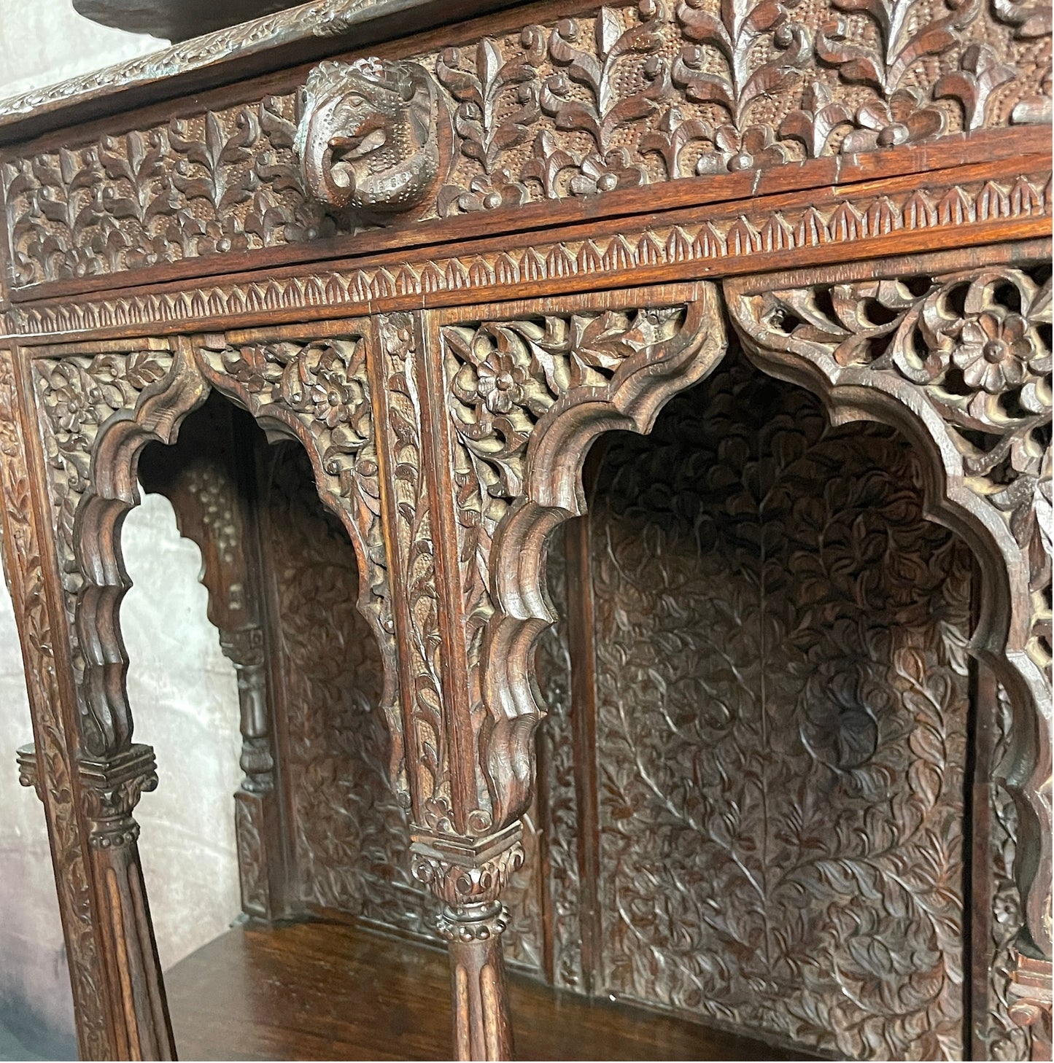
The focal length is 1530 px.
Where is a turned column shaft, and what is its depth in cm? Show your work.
Location: (257, 780)
Endpoints: (246, 627), (265, 919)
Apparent size = sqrt((265 - 246)^2 + (919 - 627)^2) = 293 px
True size ≈ 19.0 cm
Depth = focal length * true size / apparent size = 1530 * 19.0 / 293 = 99.2 cm
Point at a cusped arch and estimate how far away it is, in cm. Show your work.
Location: (562, 499)
Endpoints: (498, 823), (668, 287)
Apparent size = sqrt((668 - 498)^2 + (823 - 287)^2) = 562 px
True size ≈ 21.5 cm
Depth = focal length * true size / apparent size = 1530 * 21.5 / 562 = 58.5 cm
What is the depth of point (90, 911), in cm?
77.1
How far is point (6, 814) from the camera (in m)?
0.954
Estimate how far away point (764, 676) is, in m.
0.797
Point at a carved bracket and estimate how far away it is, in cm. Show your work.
Location: (538, 472)
Endpoints: (478, 821), (594, 297)
Apparent size = sqrt((594 - 478)^2 + (821 - 297)^2) = 537 px
True size ≈ 20.6 cm
Depth = focal length * true size / apparent size = 1530 * 20.6 / 537 = 58.7 cm
